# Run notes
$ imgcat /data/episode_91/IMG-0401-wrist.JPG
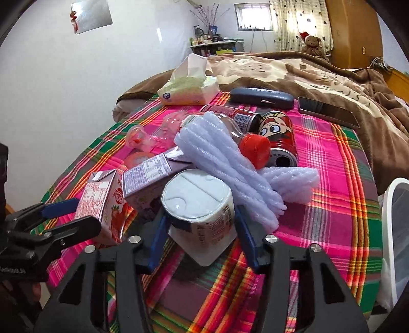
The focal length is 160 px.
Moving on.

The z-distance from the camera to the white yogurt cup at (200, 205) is 0.098 meters.
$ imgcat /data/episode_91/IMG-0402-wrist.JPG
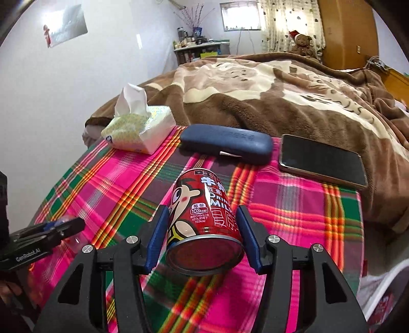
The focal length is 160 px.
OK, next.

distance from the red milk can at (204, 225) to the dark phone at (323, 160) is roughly 0.205 meters
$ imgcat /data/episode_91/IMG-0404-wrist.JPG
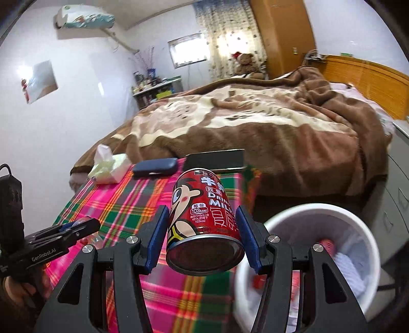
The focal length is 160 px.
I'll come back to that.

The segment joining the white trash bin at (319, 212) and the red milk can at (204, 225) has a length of 0.233 meters.
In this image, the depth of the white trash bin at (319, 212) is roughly 0.205 meters.
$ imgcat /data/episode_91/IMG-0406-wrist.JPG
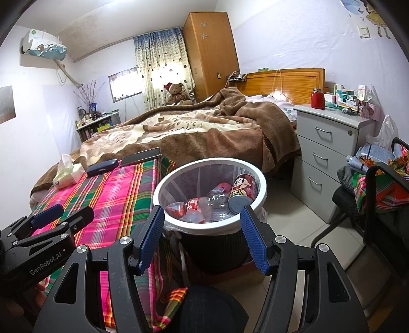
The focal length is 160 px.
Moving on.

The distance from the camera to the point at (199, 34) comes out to 1.508 meters.
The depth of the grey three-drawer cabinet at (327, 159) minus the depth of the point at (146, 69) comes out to -1.567 meters.
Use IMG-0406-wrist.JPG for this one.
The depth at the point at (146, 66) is 2.120 meters.
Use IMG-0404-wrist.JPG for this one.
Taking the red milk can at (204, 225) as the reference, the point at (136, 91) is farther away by 2.042 meters.
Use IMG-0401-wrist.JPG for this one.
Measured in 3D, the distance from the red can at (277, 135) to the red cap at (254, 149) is 0.050 meters.
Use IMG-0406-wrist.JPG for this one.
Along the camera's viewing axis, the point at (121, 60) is 2.002 meters out.
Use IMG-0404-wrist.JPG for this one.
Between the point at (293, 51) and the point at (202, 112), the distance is 1.424 meters.
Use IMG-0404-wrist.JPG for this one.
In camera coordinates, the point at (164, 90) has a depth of 2.214 meters.
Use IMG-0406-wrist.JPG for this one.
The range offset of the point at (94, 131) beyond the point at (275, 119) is 1.456 meters.
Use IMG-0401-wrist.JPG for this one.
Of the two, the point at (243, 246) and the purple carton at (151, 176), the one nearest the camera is the point at (243, 246).
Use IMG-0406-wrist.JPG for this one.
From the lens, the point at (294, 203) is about 0.831 meters away.
